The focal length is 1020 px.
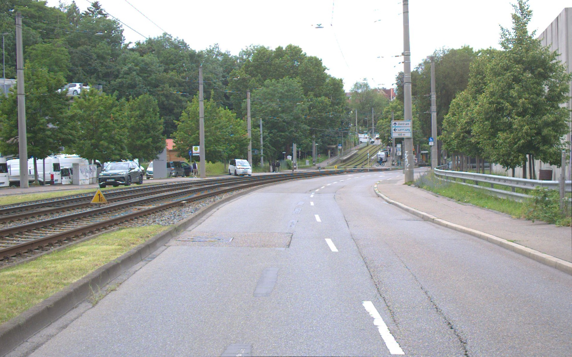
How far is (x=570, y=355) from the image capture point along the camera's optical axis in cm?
835

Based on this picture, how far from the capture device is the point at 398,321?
32.9 feet

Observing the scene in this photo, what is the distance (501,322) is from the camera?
10012 millimetres

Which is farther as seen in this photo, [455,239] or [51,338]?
[455,239]

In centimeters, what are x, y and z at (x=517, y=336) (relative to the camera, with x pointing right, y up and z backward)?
(211, -146, -927)

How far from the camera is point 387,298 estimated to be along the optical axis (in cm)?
1162

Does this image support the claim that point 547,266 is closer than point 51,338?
No

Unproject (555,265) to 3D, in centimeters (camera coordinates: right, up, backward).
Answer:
(404, -134, -1516)

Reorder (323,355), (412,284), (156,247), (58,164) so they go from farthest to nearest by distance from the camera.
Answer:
(58,164)
(156,247)
(412,284)
(323,355)

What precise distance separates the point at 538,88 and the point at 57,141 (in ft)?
139

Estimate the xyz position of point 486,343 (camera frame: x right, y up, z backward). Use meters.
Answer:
(1.75, -1.46, -8.86)

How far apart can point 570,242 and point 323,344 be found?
10643 millimetres

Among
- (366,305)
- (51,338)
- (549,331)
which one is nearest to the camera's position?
(51,338)

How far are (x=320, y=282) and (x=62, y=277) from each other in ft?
10.6

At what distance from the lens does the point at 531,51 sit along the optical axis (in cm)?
3619

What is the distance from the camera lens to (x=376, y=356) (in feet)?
26.6

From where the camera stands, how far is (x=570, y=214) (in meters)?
23.2

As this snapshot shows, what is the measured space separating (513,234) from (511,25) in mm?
18112

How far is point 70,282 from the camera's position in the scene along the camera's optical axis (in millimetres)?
11378

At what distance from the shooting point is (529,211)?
83.6ft

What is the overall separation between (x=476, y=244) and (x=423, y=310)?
875cm

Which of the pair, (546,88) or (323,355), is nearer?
(323,355)

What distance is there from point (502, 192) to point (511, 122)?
493 cm
